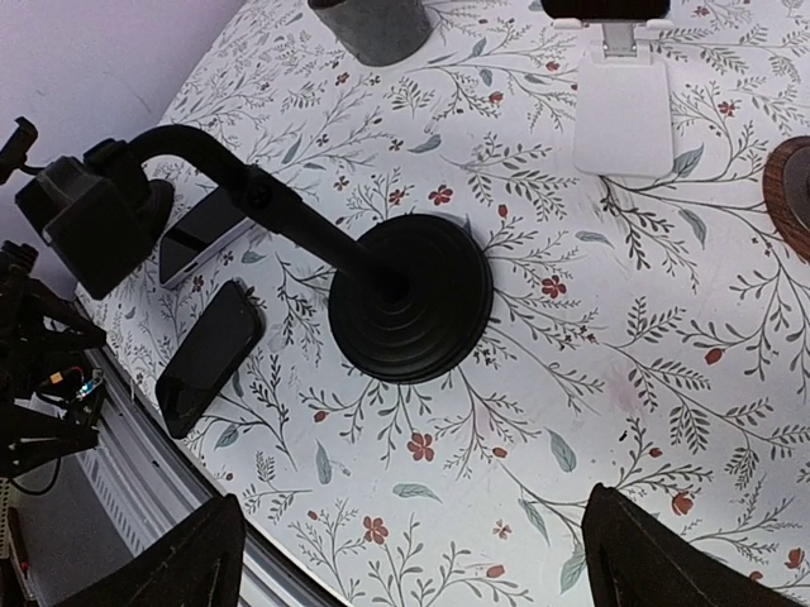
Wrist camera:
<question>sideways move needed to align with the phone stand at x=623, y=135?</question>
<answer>Close to 13.9 cm right.</answer>
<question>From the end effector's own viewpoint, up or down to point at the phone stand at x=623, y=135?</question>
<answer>Up, in the camera frame.</answer>
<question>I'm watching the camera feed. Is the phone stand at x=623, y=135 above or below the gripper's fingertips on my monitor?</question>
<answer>In the picture, the phone stand at x=623, y=135 is above the gripper's fingertips.</answer>
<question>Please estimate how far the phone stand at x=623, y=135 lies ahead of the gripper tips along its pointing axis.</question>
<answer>20.1 cm ahead.</answer>
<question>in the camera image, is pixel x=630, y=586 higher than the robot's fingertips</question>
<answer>No.</answer>
